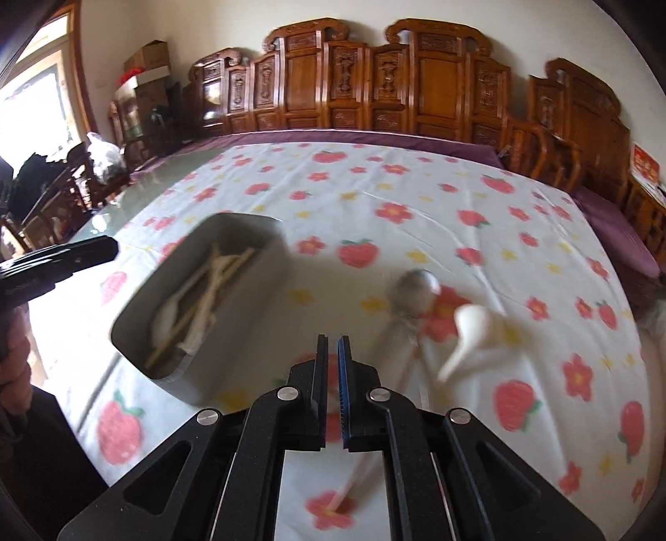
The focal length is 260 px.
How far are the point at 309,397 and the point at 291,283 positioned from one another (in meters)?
0.207

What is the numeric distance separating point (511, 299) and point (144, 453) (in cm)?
41.2

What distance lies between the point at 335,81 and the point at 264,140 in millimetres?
478

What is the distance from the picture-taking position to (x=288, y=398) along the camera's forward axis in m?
0.076

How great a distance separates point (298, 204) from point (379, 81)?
3.399 ft

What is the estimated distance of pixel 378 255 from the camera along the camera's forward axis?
30.0cm

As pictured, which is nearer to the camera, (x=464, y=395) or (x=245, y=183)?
(x=464, y=395)

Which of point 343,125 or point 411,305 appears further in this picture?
point 343,125

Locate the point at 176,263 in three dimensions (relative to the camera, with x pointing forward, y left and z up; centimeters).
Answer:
(26.4, 18.3, 2.1)

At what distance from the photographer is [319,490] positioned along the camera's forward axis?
0.456ft

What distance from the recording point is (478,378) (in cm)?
18.6

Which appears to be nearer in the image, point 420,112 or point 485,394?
point 485,394

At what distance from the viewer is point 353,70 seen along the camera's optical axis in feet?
3.113

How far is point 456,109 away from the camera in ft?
2.885

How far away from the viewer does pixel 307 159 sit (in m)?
0.544

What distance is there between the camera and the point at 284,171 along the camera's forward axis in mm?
504

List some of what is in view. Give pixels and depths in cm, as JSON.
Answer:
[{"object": "white spoon", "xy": [468, 329], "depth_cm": 19.8}]

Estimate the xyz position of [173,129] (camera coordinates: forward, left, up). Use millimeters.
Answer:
(1358, 1143, 1097)
